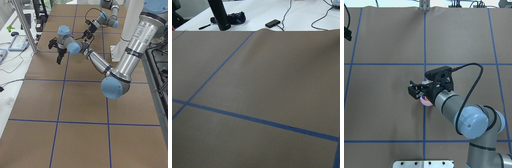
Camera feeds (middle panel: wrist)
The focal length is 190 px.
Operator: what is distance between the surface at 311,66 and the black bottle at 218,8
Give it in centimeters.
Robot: About 75.2 centimeters
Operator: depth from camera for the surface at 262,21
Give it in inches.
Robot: About 43.6 inches
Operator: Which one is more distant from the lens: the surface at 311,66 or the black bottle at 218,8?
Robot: The black bottle at 218,8
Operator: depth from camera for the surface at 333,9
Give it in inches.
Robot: About 38.9 inches
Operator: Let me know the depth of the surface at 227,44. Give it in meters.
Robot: About 0.757 meters
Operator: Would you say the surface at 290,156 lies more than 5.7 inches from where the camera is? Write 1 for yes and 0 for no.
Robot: 1
